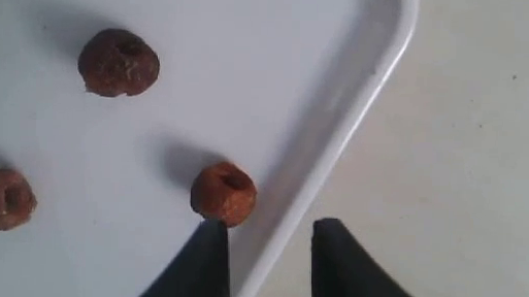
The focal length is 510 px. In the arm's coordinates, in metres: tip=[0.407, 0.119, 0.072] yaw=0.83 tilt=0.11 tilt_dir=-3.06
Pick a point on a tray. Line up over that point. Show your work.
Tray: at (274, 4)
Spot straight below the gripper: (283, 137)
Offset right in the image ≈ -0.005 m
Offset up in the image ≈ 0.052 m
Image right, in the arm's axes = (cos(yaw), sin(yaw)) = (cos(0.83), sin(0.83)) = (0.675, 0.738)
Image up, in the arm's axes = (-sin(yaw), cos(yaw)) = (-0.738, 0.675)
Move = offset right × image right + offset up × image up = -0.005 × (0.675, 0.738) + 0.052 × (-0.738, 0.675) = (-0.042, 0.031) m
Target = tip + move = (0.407, 0.119) + (-0.042, 0.031) = (0.365, 0.150) m
Length of the move = √((-0.042)² + 0.031²) = 0.052 m
Lined up already (within 0.02 m)? 0.052 ≥ 0.02, so no
